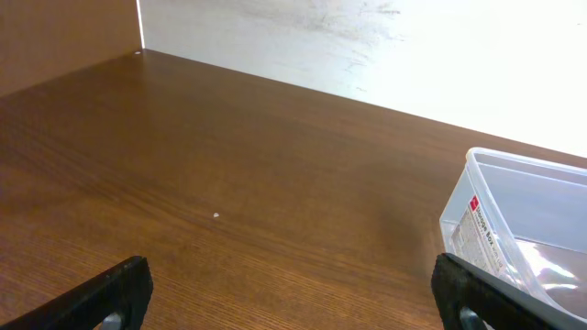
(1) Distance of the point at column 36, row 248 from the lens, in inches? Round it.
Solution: 10 inches
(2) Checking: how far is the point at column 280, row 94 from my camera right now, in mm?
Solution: 591 millimeters
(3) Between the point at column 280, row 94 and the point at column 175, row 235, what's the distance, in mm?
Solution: 373 millimeters
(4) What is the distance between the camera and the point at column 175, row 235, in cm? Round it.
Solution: 30 centimeters
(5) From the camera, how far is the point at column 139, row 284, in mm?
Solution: 88 millimeters
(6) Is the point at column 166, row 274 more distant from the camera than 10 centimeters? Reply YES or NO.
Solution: YES
